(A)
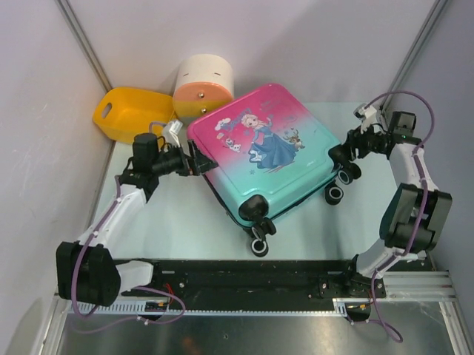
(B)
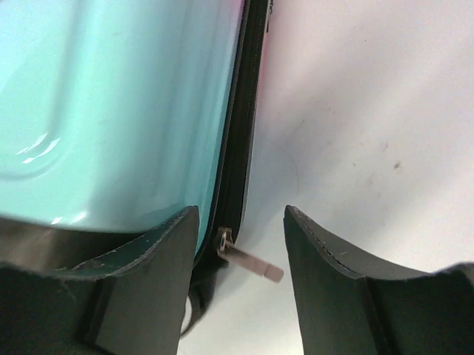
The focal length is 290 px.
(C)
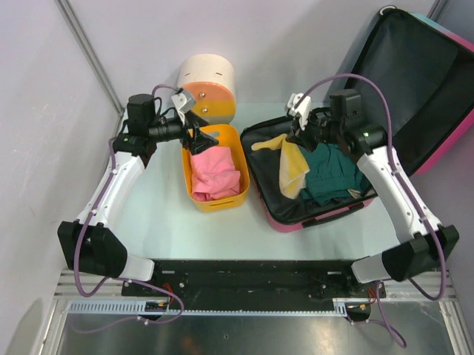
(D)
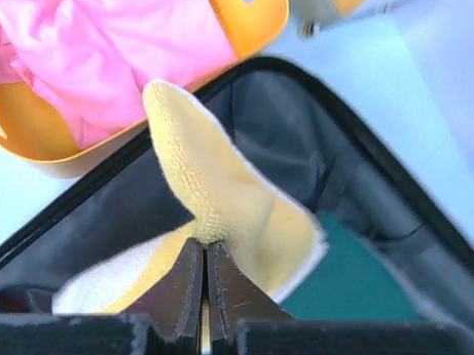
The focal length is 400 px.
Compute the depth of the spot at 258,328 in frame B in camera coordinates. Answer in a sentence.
As far as I can tell, the spot at 258,328 in frame B is 29.3 centimetres from the camera.
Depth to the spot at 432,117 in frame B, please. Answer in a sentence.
In camera coordinates, the spot at 432,117 in frame B has a depth of 31.1 centimetres.
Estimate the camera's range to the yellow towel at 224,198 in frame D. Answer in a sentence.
The estimated depth of the yellow towel at 224,198 in frame D from the camera is 14.8 centimetres.
